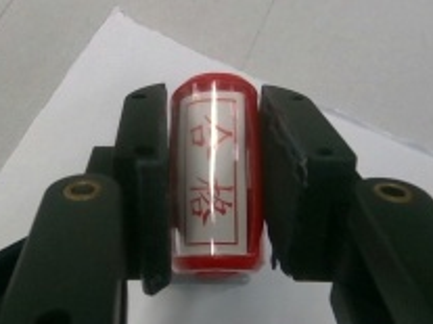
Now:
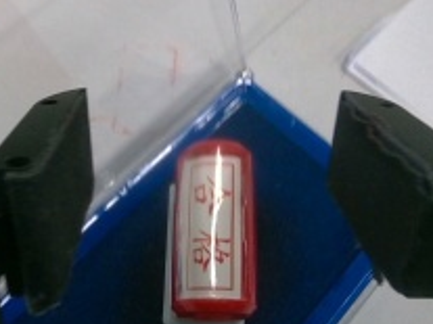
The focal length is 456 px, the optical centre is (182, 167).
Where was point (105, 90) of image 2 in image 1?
out of view
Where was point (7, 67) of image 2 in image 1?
out of view
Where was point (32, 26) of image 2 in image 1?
out of view
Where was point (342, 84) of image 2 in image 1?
out of view
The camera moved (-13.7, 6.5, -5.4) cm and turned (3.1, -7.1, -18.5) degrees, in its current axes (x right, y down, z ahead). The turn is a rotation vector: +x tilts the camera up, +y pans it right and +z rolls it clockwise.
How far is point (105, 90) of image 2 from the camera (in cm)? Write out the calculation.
Same point in image 1: out of view, so can't triangulate
Depth by eye ~ 19.0 cm
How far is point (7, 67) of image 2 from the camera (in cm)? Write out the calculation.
Same point in image 1: out of view, so can't triangulate
Depth by eye ~ 19.2 cm
